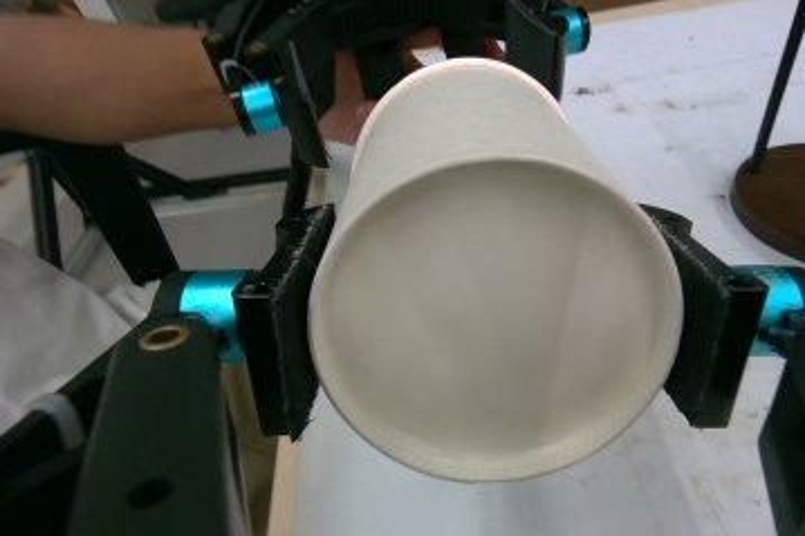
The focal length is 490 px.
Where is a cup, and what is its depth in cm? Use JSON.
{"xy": [492, 324], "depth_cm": 7.9}
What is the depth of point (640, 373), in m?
0.083
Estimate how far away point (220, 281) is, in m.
0.084
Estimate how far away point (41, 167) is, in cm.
143.4
